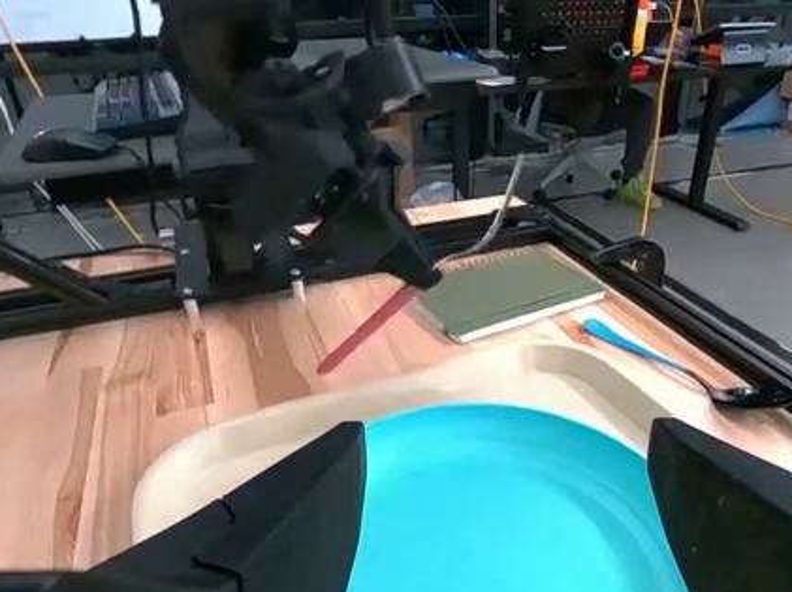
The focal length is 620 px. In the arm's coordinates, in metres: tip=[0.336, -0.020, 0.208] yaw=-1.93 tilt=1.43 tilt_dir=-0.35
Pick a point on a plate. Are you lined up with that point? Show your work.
Plate: pixel (514, 576)
Where the gripper would land if lowered straight down: below the image
Error right in the image ≈ 0.014 m
Error up in the image ≈ 0.155 m
Image right, in the arm's axes = (cos(yaw), sin(yaw)) = (cos(-1.93), sin(-1.93)) = (-0.352, -0.936)
Image up, in the arm's axes = (-sin(yaw), cos(yaw)) = (0.936, -0.352)
Move = error right × image right + error up × image up = 0.014 × (-0.352, -0.936) + 0.155 × (0.936, -0.352) = (0.140, -0.068) m
Target = tip + move = (0.336, -0.020) + (0.140, -0.068) = (0.476, -0.088) m
Distance to move = √(0.140² + (-0.068)²) = 0.156 m
Lined up (within 0.02 m)? 0.156 ≥ 0.02, so no
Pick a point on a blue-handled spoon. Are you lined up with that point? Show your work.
Blue-handled spoon: pixel (736, 397)
Where the gripper would land if lowered straight down: below the image
Error right in the image ≈ 0.203 m
Error up in the image ≈ 0.321 m
Image right, in the arm's axes = (cos(yaw), sin(yaw)) = (cos(-1.93), sin(-1.93)) = (-0.352, -0.936)
Image up, in the arm's axes = (-sin(yaw), cos(yaw)) = (0.936, -0.352)
Move = error right × image right + error up × image up = 0.203 × (-0.352, -0.936) + 0.321 × (0.936, -0.352) = (0.229, -0.303) m
Target = tip + move = (0.336, -0.020) + (0.229, -0.303) = (0.565, -0.323) m
Distance to move = √(0.229² + (-0.303)²) = 0.380 m
Lined up (within 0.02 m)? 0.380 ≥ 0.02, so no
